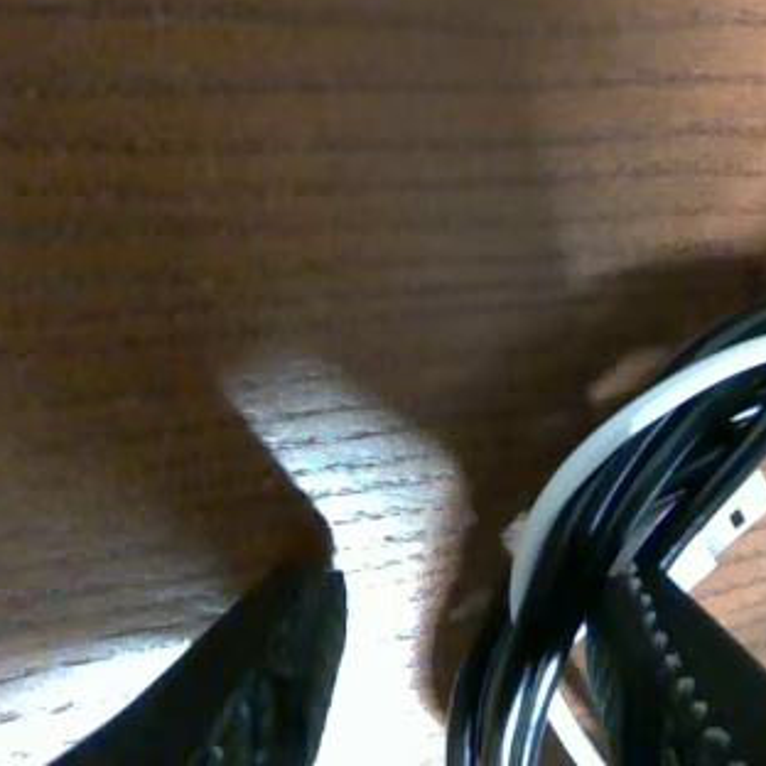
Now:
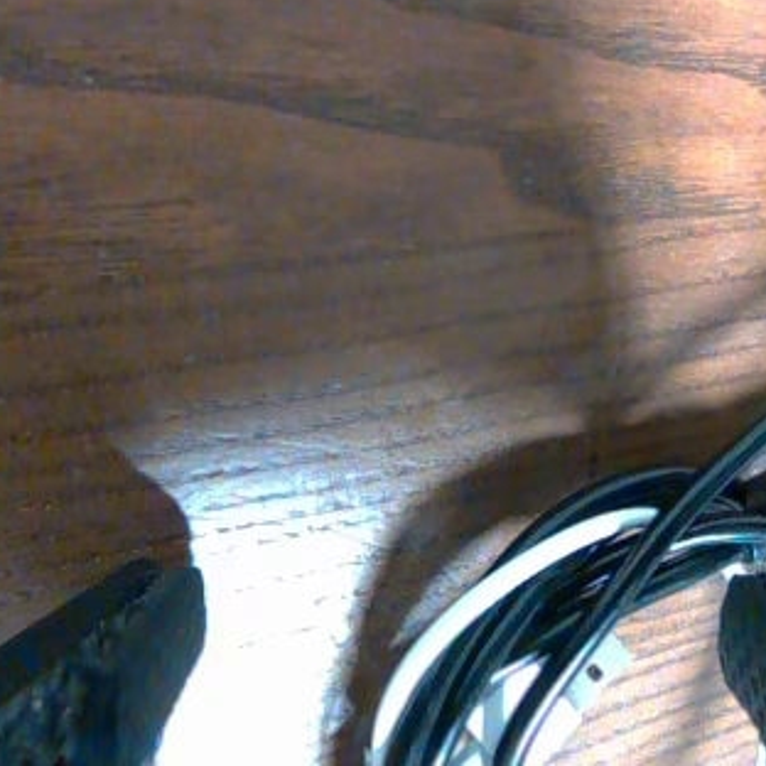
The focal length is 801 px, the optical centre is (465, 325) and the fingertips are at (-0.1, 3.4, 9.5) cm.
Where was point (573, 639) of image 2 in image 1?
[716, 474]
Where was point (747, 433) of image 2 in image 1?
out of view
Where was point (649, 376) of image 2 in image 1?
out of view
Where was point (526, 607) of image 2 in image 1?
[692, 427]
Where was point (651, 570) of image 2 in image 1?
out of view
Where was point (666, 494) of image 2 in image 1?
out of view
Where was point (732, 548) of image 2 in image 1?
out of view
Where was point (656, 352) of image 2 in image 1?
out of view
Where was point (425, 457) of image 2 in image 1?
[577, 242]
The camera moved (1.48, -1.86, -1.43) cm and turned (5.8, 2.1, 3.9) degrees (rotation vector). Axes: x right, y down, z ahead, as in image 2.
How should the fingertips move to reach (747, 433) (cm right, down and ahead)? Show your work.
Same point in image 1: out of view, so can't triangulate
Estimated depth ≈ 11.5 cm
Right of the camera = (x − centre x) × depth / focal length = (747 − 465) × 11.5 / 801 = 4.0 cm
Down from the camera = (y − centre y) × depth / focal length = (433 − 325) × 11.5 / 801 = 1.6 cm
From the fingertips = (right, down, depth) − fingertips = (4.0, 1.6, 11.5) − (-0.1, 3.4, 9.5) = (4.1, -1.8, 2.0) cm
Would closing now pinch that exact spot? no
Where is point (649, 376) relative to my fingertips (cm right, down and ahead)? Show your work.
Same point in image 1: out of view, so can't triangulate
Estimated depth ≈ 12.1 cm
Right of the camera = (x − centre x) × depth / focal length = (649 − 465) × 12.1 / 801 = 2.8 cm
Down from the camera = (y − centre y) × depth / focal length = (376 − 325) × 12.1 / 801 = 0.8 cm
From the fingertips = (right, down, depth) − fingertips = (2.8, 0.8, 12.1) − (-0.1, 3.4, 9.5) = (2.9, -2.6, 2.6) cm
Would closing now pinch that exact spot? no
